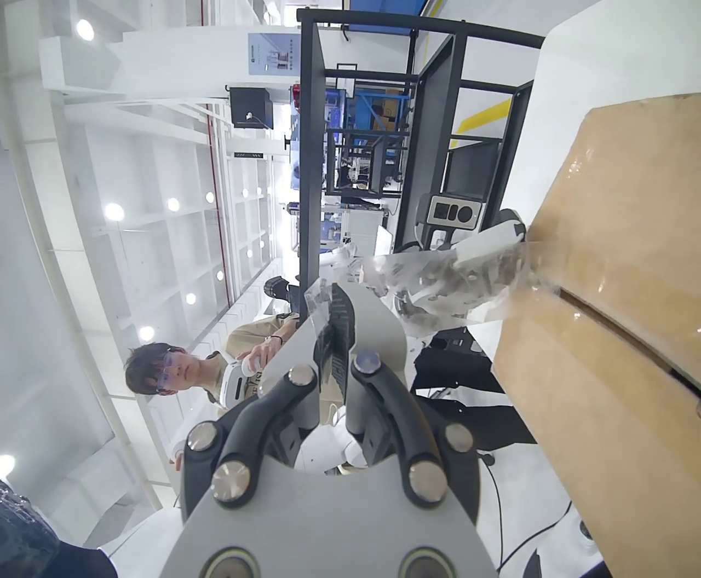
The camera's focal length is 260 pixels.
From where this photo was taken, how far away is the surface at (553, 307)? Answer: 19 cm
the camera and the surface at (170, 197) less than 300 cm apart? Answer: no
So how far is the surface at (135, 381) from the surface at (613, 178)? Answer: 105 cm
